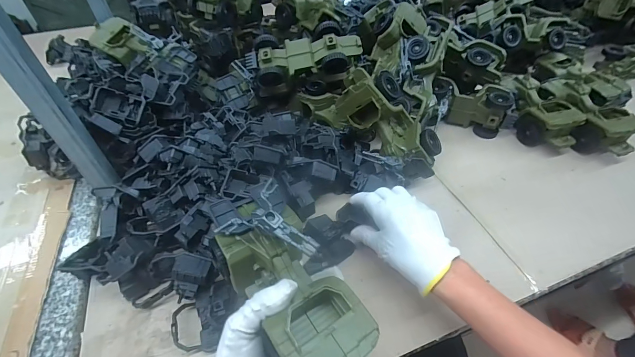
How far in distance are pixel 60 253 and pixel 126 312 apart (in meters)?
0.149

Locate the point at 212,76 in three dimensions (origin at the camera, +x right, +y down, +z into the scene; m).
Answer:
(-0.228, -0.221, 0.656)

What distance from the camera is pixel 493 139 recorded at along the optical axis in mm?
594

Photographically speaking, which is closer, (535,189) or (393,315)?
(393,315)

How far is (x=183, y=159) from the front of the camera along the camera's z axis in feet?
1.462

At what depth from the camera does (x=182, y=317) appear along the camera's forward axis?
374mm

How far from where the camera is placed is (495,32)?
621 millimetres

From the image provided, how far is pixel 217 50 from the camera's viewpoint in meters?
0.620

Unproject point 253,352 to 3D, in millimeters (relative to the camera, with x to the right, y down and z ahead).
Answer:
(-52, 141, 246)

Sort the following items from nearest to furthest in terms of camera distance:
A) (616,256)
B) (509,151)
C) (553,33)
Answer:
(616,256)
(509,151)
(553,33)

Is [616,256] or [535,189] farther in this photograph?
[535,189]

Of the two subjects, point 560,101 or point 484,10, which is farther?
point 484,10

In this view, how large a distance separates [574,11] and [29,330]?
133.1 cm

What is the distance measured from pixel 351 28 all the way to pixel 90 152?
1.614 feet

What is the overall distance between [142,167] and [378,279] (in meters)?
0.385

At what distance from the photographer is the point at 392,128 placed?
0.487 meters

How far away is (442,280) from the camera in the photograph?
32.6 cm

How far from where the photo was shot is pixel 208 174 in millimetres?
412

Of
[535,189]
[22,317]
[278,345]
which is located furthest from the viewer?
[535,189]

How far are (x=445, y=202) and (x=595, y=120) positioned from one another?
0.304 metres

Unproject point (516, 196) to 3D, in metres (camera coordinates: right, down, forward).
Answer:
(0.324, 0.029, 0.494)

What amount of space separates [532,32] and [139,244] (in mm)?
832

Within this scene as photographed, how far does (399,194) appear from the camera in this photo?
39.1 cm
